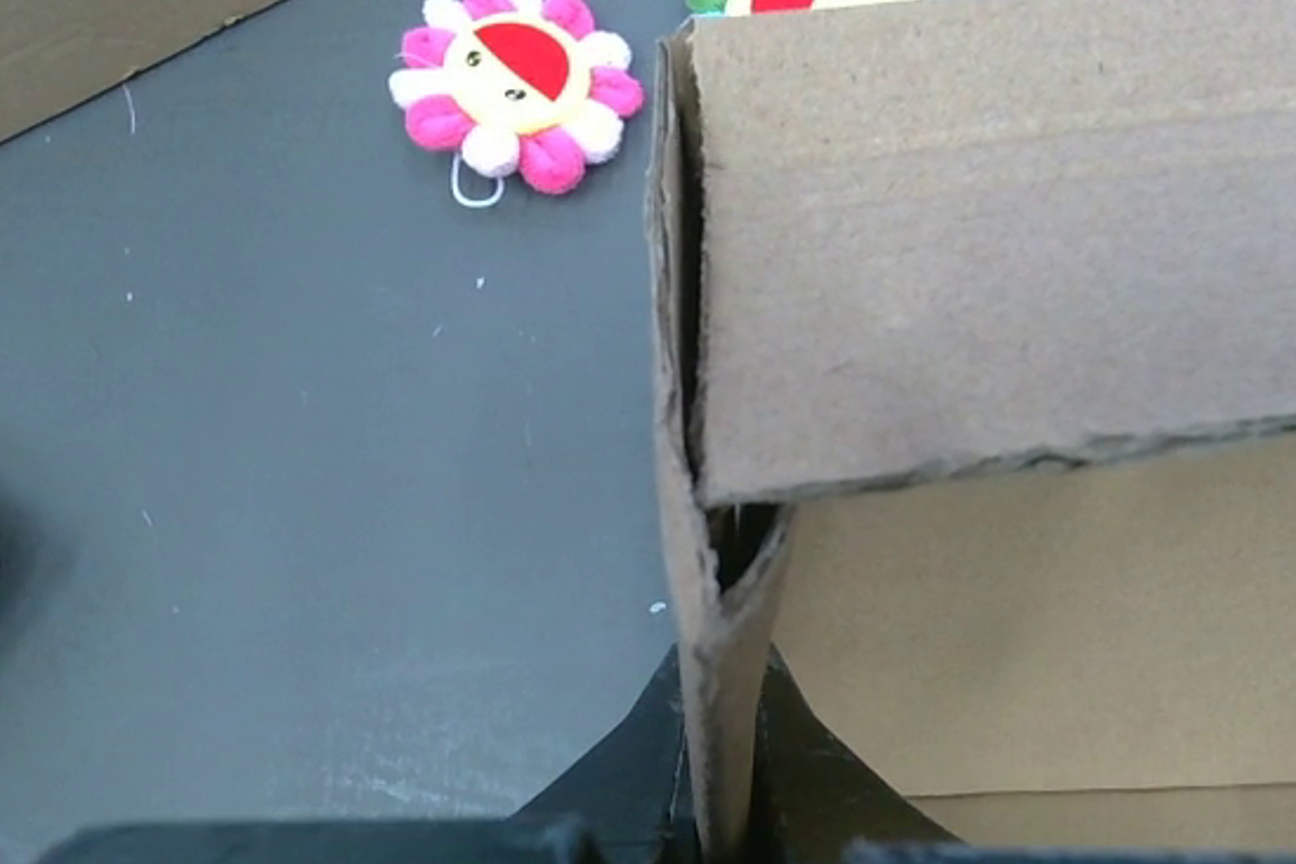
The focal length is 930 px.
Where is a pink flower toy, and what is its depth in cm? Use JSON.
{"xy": [511, 83], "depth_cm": 24.9}
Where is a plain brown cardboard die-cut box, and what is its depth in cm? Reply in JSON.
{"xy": [999, 241], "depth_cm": 7.0}
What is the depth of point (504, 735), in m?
0.232
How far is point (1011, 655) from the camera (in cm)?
18.7
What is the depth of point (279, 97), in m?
0.278
